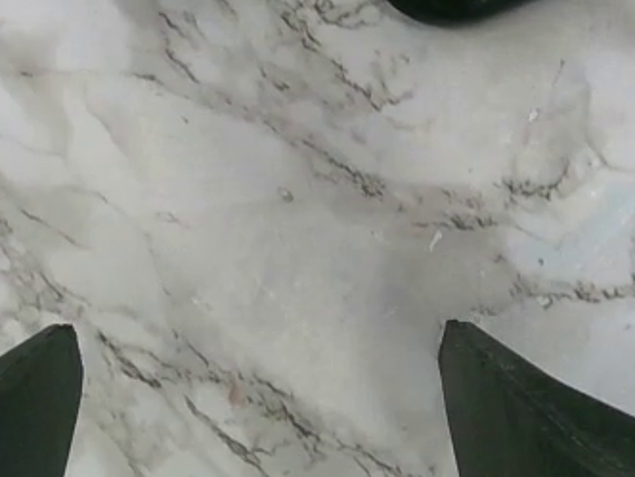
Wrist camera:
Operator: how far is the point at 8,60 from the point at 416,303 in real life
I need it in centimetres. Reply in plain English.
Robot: I get 17.9 cm.
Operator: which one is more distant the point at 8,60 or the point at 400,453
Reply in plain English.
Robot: The point at 8,60, by depth.
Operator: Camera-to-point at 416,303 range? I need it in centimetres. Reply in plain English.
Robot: About 23.3 cm from the camera.
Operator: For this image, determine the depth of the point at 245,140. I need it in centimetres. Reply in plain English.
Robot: It's 25.2 cm away.
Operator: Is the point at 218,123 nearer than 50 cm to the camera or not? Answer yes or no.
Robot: Yes
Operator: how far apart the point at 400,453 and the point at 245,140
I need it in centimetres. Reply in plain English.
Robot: About 11.2 cm apart.
